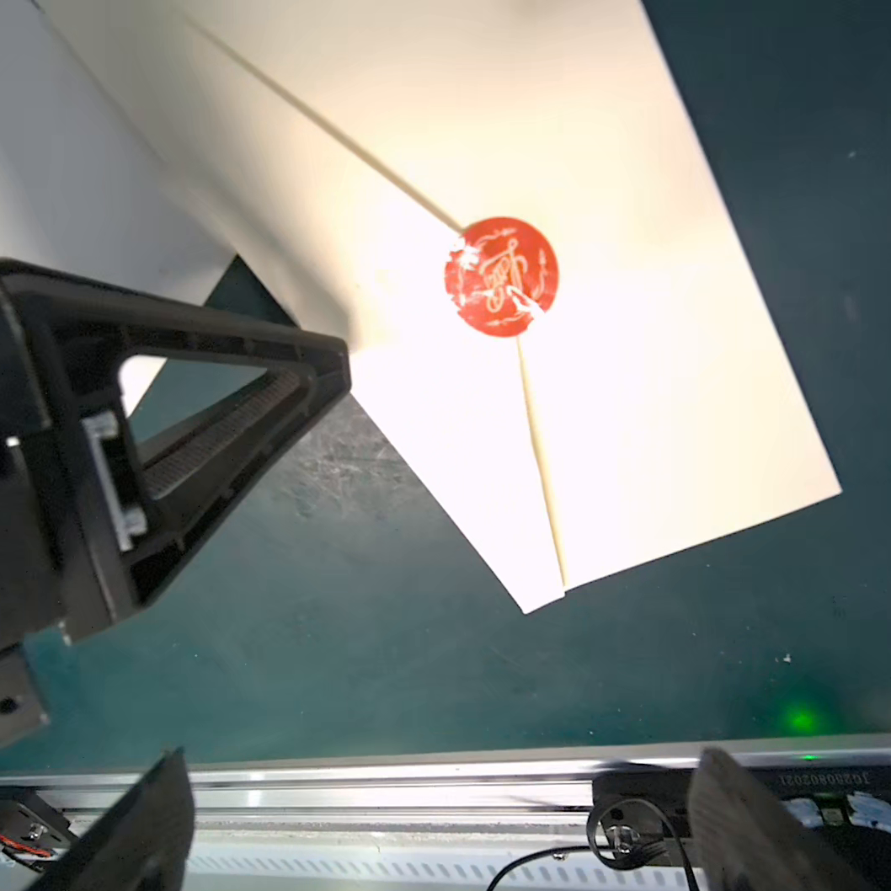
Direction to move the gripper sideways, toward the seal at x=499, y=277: right.
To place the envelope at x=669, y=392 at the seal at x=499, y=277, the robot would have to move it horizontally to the left in the image.
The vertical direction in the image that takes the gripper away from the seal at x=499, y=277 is down.
